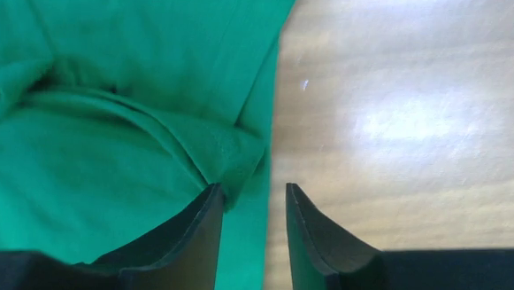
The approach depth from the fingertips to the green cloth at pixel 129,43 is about 5.9 centimeters.
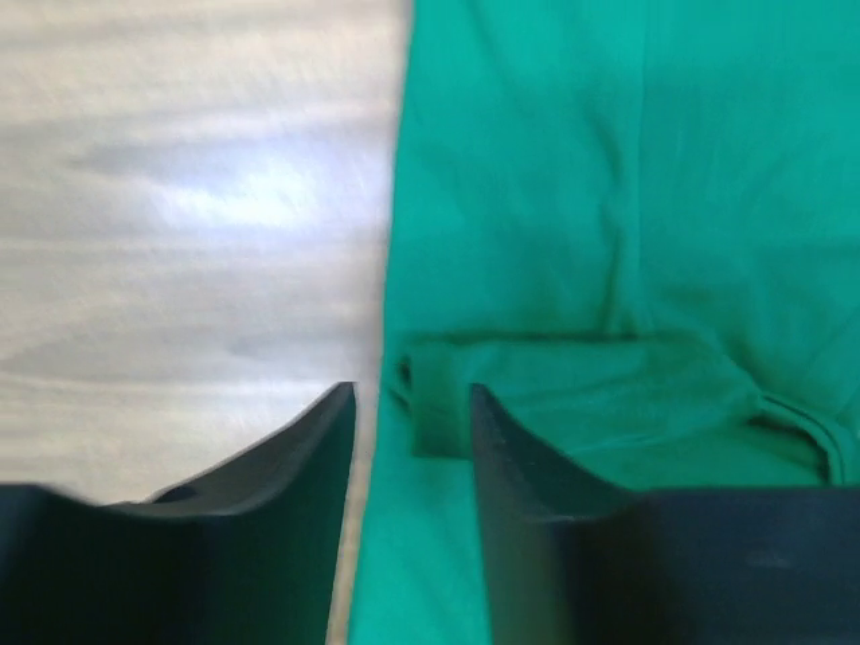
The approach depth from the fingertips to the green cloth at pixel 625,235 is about 6.6 centimeters.
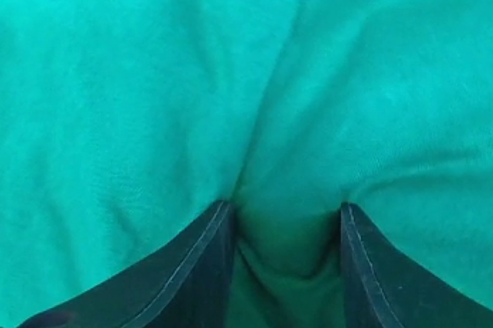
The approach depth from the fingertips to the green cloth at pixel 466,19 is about 3.3 centimeters.
